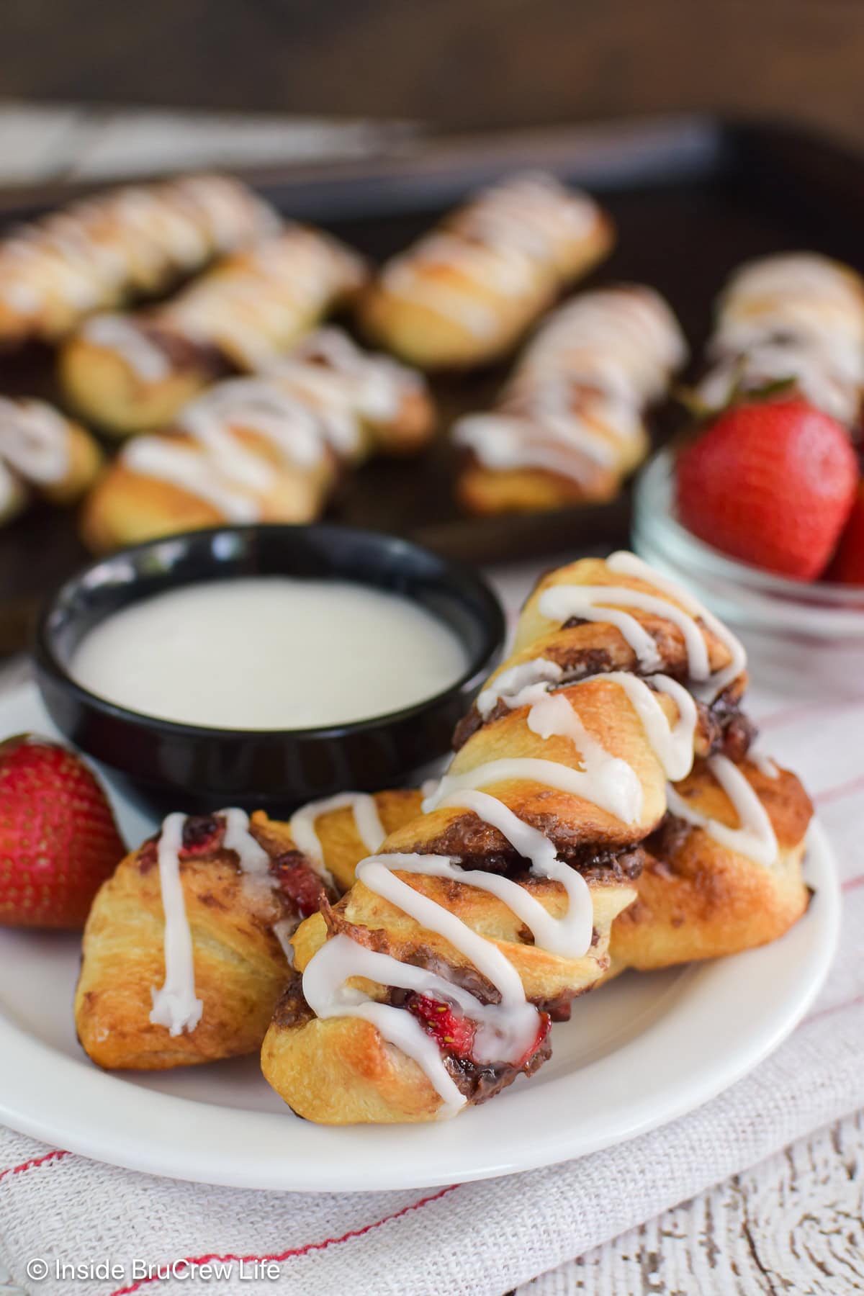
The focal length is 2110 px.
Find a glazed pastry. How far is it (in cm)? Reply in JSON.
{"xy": [515, 857], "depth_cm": 34.3}
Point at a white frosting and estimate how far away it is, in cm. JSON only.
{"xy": [268, 654], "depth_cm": 42.5}
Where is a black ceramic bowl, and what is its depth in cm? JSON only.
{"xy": [264, 752], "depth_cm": 38.6}
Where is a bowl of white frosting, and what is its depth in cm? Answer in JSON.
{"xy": [267, 661], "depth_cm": 42.2}
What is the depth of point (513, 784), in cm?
34.5
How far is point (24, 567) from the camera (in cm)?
55.9
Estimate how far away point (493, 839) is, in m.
0.340
